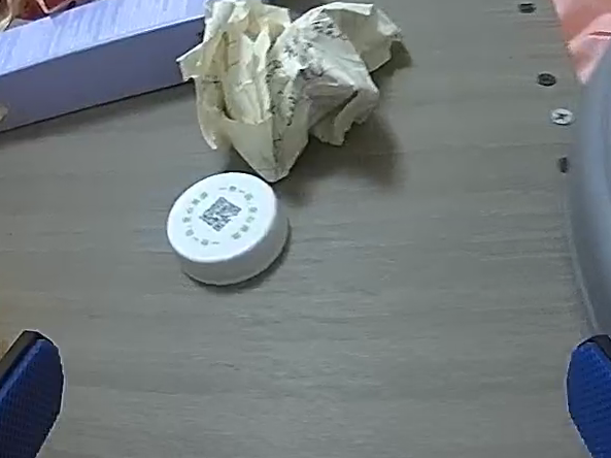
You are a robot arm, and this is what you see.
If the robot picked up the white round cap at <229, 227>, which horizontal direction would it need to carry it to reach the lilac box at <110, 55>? left
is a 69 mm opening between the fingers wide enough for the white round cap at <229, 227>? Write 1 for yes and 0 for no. 1
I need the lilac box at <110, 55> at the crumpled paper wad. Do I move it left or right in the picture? right
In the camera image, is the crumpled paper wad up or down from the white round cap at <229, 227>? up
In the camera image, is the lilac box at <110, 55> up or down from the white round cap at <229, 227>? up
